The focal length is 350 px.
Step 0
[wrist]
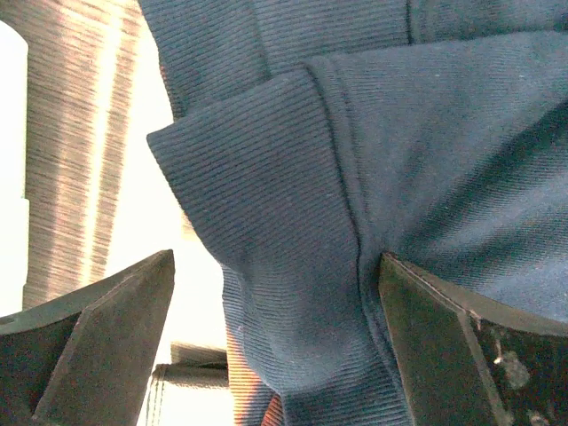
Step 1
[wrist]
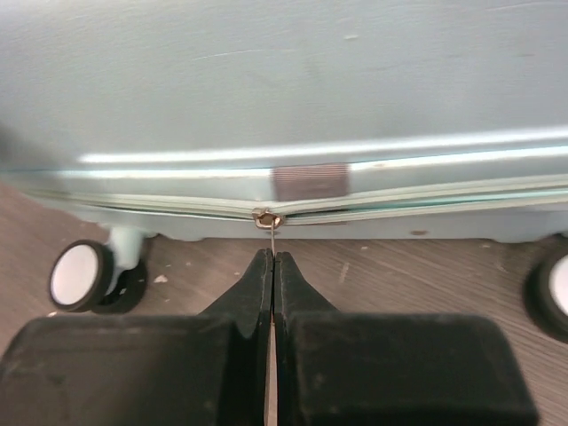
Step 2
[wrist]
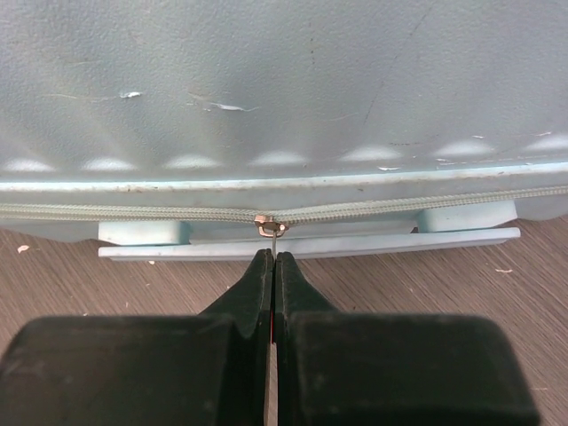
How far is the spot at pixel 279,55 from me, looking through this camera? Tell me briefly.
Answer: Looks like 7.4 cm.
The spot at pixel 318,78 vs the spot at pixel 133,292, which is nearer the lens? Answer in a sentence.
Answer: That's the spot at pixel 318,78.
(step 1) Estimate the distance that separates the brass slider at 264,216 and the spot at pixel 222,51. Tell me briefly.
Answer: 7.7 cm or so.
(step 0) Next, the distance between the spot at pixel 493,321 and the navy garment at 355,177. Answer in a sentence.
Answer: That's roughly 6.7 cm.
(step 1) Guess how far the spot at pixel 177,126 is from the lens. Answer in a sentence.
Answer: The depth is 13.0 cm.
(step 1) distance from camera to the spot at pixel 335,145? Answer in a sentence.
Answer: It's 13.1 cm away.
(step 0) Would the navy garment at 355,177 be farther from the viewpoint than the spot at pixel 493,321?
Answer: yes
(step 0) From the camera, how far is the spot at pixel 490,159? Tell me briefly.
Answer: Somewhere near 13.5 cm.
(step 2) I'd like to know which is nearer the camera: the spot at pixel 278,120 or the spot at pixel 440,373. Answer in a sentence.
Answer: It's the spot at pixel 440,373.
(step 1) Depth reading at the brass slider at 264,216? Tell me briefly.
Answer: 15.9 cm from the camera.
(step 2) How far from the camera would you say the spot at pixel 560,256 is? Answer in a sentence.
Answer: The spot at pixel 560,256 sits about 26.0 cm away.
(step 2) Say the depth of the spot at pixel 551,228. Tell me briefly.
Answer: Roughly 26.6 cm.
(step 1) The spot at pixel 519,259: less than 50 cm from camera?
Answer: yes
